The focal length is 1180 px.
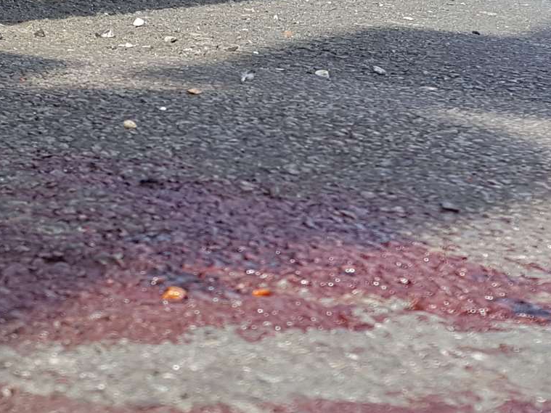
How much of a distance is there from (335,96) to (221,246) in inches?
51.4

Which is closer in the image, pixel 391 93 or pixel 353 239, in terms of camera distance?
pixel 353 239

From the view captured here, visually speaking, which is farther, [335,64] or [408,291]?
[335,64]

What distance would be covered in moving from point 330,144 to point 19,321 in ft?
3.80

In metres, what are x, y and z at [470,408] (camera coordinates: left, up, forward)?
(-0.24, -0.24, 1.41)

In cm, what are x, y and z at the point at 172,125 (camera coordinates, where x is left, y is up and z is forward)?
(23, 19, 269)

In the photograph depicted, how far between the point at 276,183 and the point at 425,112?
84cm

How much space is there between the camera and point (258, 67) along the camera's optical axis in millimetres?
3482

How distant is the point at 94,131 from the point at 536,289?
1161mm

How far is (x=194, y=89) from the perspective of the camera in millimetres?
3089

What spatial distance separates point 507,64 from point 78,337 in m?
2.58

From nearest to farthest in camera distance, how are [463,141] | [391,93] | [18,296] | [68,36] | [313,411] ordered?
[313,411]
[18,296]
[463,141]
[391,93]
[68,36]

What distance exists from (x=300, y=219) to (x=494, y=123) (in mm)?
1024

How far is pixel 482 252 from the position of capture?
6.42 ft

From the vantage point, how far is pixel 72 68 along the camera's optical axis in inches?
130

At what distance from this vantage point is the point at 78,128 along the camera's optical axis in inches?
103

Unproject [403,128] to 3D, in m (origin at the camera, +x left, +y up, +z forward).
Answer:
(-0.31, 0.19, 2.80)

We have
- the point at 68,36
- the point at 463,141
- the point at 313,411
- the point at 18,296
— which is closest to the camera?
the point at 313,411

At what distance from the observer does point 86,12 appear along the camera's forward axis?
14.4 feet

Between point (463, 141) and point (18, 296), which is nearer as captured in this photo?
point (18, 296)

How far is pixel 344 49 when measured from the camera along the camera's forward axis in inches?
154

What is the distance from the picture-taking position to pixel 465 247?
1973mm

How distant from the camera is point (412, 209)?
7.08 ft
